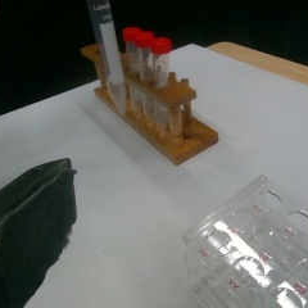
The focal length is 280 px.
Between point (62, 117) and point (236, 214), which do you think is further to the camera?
point (62, 117)

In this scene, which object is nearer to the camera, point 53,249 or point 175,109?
point 53,249

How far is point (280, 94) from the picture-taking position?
0.41m

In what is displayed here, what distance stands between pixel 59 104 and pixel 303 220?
1.418 feet

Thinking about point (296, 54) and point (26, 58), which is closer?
point (26, 58)

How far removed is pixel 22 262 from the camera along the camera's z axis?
66 millimetres

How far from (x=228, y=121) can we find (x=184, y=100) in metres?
0.12

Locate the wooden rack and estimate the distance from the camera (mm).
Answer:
(167, 121), 322 mm

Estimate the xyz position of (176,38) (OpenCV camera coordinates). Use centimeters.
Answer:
(11.6, -58.8, 140.4)

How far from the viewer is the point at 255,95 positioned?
0.42m

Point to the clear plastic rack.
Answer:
(288, 263)

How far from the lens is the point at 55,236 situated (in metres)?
0.08

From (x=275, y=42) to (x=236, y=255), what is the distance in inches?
64.02

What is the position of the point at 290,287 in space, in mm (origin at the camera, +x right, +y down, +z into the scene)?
(72, 70, 140)

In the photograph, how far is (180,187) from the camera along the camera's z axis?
0.985ft

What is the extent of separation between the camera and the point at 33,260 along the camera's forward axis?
7.0 cm

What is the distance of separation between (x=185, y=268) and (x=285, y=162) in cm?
16.5

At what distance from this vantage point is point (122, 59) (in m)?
0.37

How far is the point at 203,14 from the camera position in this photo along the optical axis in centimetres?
142.9
